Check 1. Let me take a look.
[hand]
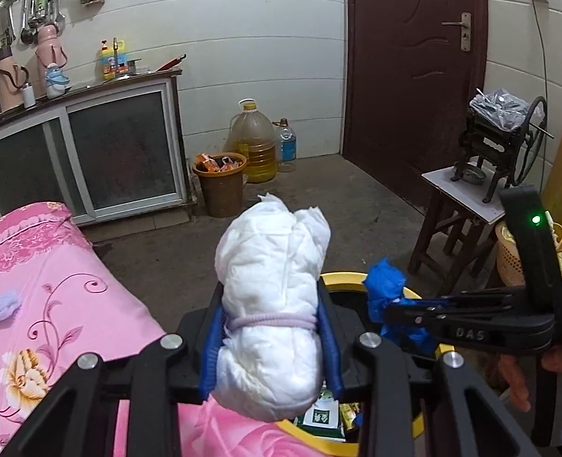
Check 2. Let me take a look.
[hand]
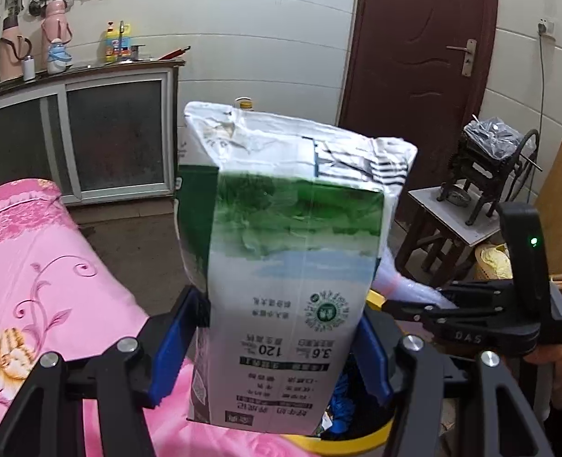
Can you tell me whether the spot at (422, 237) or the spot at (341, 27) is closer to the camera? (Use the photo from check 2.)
The spot at (422, 237)
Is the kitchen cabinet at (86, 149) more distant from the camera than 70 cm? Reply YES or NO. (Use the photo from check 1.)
YES
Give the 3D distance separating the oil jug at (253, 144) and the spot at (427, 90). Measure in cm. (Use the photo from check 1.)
Approx. 103.6 cm
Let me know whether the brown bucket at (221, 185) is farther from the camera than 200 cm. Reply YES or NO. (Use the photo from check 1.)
NO
